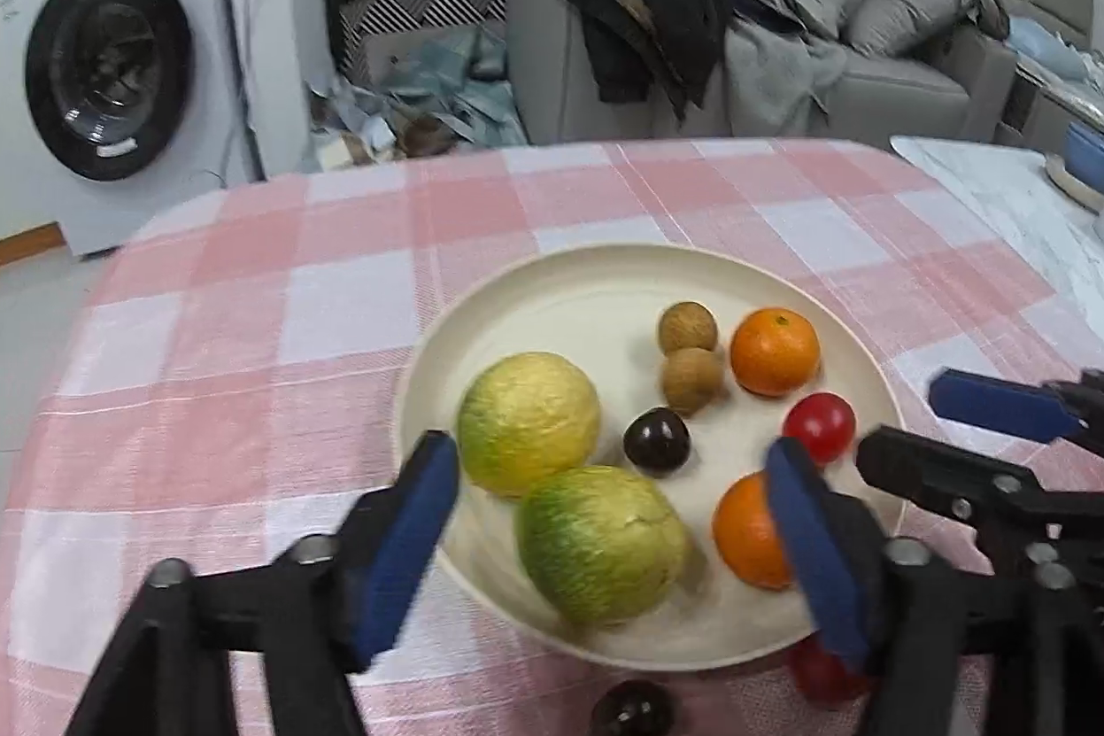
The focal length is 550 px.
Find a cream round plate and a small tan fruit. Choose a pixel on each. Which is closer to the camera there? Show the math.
Cream round plate: at (589, 304), depth: about 25.7 cm
Small tan fruit: at (692, 375), depth: about 20.8 cm
Depths: 20.8 < 25.7
Closer to the camera: small tan fruit
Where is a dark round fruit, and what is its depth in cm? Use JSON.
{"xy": [633, 716], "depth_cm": 11.5}
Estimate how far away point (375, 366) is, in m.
0.227
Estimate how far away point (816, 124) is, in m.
1.091
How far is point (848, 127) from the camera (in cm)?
112.0
